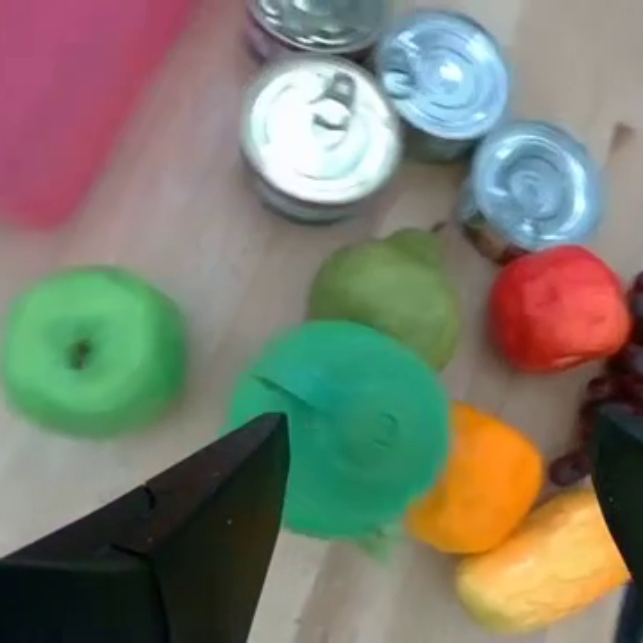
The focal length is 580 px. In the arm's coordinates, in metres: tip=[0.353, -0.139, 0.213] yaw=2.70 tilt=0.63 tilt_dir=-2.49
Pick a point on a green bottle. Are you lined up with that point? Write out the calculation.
Green bottle: at (349, 425)
Where the gripper would land if lowered straight down: (349, 436)
Offset right in the image: about 0.000 m
Offset up in the image: about 0.003 m
Image right, in the arm's axes = (cos(yaw), sin(yaw)) = (cos(2.70), sin(2.70)) = (-0.904, 0.427)
Image up, in the arm's axes = (-sin(yaw), cos(yaw)) = (-0.427, -0.904)
Move = offset right * image right + offset up * image up = 0.000 * (-0.904, 0.427) + 0.003 * (-0.427, -0.904) = (-0.001, -0.003) m
Target = tip + move = (0.353, -0.139) + (-0.001, -0.003) = (0.352, -0.142) m
Length of the move = sqrt((-0.001)^2 + (-0.003)^2) = 0.003 m
Lined up (within 0.02 m)? 0.003 < 0.02, so yes
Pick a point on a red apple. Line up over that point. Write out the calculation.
Red apple: at (558, 308)
Where the gripper would land if lowered straight down: (349, 436)
Offset right in the image: about 0.129 m
Offset up in the image: about 0.066 m
Image right, in the arm's axes = (cos(yaw), sin(yaw)) = (cos(2.70), sin(2.70)) = (-0.904, 0.427)
Image up, in the arm's axes = (-sin(yaw), cos(yaw)) = (-0.427, -0.904)
Move = offset right * image right + offset up * image up = 0.129 * (-0.904, 0.427) + 0.066 * (-0.427, -0.904) = (-0.145, -0.005) m
Target = tip + move = (0.353, -0.139) + (-0.145, -0.005) = (0.208, -0.144) m
Length of the move = sqrt((-0.145)^2 + (-0.005)^2) = 0.145 m
Lined up to begin with (within 0.02 m)? 0.145 >= 0.02, so no
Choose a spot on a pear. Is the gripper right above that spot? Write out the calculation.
Pear: at (388, 302)
Where the gripper would land if lowered straight down: (349, 436)
Offset right in the image: about 0.039 m
Offset up in the image: about 0.063 m
Image right, in the arm's axes = (cos(yaw), sin(yaw)) = (cos(2.70), sin(2.70)) = (-0.904, 0.427)
Image up, in the arm's axes = (-sin(yaw), cos(yaw)) = (-0.427, -0.904)
Move = offset right * image right + offset up * image up = 0.039 * (-0.904, 0.427) + 0.063 * (-0.427, -0.904) = (-0.062, -0.040) m
Target = tip + move = (0.353, -0.139) + (-0.062, -0.040) = (0.291, -0.179) m
Length of the move = sqrt((-0.062)^2 + (-0.040)^2) = 0.074 m
Lined up (within 0.02 m)? 0.074 >= 0.02, so no
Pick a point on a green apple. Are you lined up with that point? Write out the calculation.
Green apple: at (91, 350)
Where the gripper would land if lowered straight down: (349, 436)
Offset right in the image: about -0.083 m
Offset up in the image: about 0.036 m
Image right, in the arm's axes = (cos(yaw), sin(yaw)) = (cos(2.70), sin(2.70)) = (-0.904, 0.427)
Image up, in the arm's axes = (-sin(yaw), cos(yaw)) = (-0.427, -0.904)
Move = offset right * image right + offset up * image up = -0.083 * (-0.904, 0.427) + 0.036 * (-0.427, -0.904) = (0.060, -0.068) m
Target = tip + move = (0.353, -0.139) + (0.060, -0.068) = (0.413, -0.207) m
Length of the move = sqrt(0.060^2 + (-0.068)^2) = 0.091 m
Lined up (within 0.02 m)? 0.091 >= 0.02, so no
